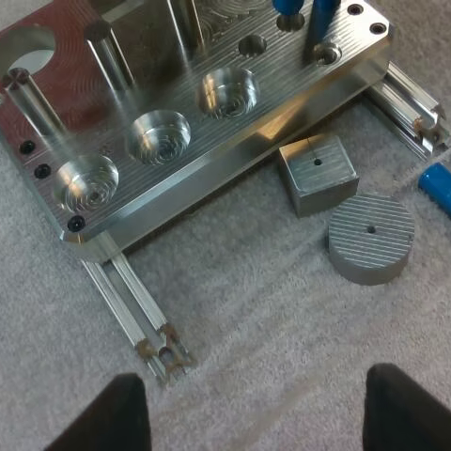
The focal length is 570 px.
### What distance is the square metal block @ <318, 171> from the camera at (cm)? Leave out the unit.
35.7

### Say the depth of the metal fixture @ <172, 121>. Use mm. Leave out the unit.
356

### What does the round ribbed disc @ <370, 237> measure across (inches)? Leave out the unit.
1.9

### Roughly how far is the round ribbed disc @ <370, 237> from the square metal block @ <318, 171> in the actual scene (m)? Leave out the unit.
0.054

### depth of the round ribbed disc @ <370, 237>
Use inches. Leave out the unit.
13.2

